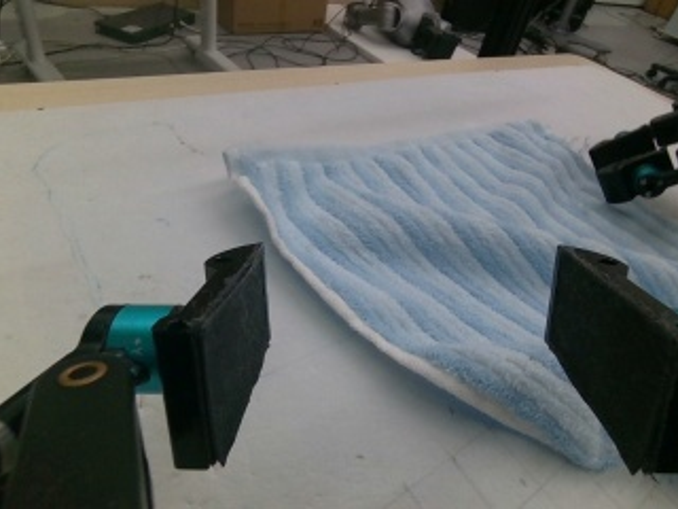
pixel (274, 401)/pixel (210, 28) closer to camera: pixel (274, 401)
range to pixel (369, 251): 22.2 centimetres
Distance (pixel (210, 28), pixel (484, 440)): 193.8 centimetres
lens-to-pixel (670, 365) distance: 6.4 centimetres
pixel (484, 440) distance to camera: 15.8 centimetres
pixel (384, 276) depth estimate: 21.0 centimetres
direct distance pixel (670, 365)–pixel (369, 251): 16.3 centimetres
